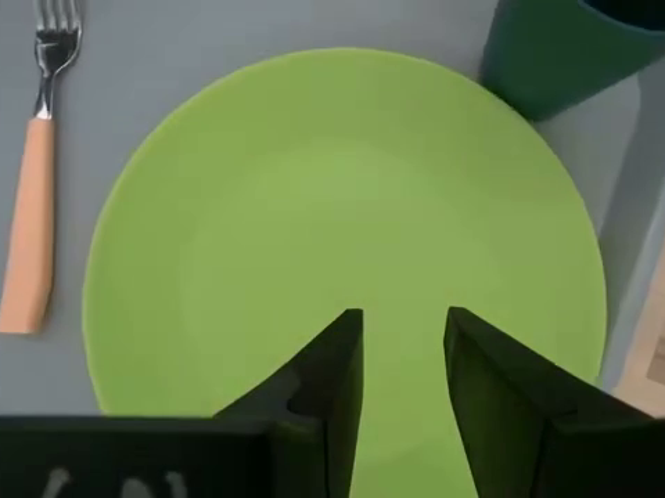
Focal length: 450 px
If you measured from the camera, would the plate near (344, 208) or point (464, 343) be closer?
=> point (464, 343)
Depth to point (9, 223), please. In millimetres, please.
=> 240 millimetres
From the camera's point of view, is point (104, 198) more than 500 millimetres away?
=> no
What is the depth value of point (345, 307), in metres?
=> 0.224 metres
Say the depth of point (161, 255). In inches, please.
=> 8.8 inches
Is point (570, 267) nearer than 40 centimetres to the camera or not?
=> yes
